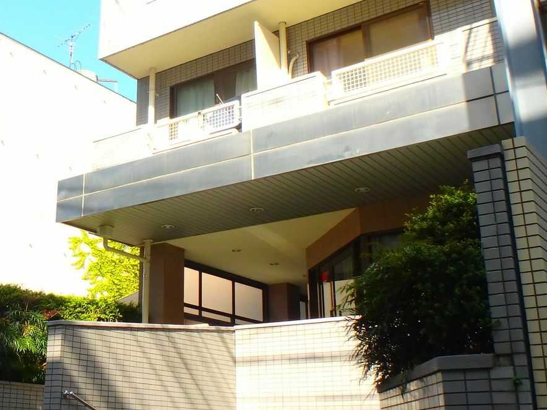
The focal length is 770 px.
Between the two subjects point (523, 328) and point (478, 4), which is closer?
point (523, 328)

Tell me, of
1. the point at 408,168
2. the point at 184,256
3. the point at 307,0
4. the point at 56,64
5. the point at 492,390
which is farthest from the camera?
the point at 56,64

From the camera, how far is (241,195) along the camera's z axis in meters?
12.2

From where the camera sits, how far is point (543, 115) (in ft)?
22.5

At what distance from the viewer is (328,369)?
427 inches

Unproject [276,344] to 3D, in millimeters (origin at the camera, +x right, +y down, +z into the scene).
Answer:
(19, 2030, 11419)

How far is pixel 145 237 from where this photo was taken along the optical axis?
14.7 metres

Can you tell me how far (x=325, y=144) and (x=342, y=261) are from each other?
10.6 ft

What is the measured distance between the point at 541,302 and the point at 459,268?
2.74 feet

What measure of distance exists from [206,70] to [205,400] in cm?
638

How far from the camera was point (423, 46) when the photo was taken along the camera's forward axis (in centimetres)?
1109

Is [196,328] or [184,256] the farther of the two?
[184,256]

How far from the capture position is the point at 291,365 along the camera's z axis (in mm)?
11206

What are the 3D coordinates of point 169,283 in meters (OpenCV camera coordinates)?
(-2.01, 1.52, 14.84)

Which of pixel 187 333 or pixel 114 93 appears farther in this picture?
pixel 114 93

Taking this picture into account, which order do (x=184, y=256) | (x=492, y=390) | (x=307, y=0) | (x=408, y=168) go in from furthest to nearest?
(x=184, y=256) > (x=307, y=0) > (x=408, y=168) > (x=492, y=390)

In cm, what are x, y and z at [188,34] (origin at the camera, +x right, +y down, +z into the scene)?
(-154, -311, 1389)

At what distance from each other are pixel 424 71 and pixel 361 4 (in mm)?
2446

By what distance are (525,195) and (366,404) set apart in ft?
18.7

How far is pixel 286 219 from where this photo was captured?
13.3m

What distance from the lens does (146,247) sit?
14.9 metres

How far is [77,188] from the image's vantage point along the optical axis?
13.6 m

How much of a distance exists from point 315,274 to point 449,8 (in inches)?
213
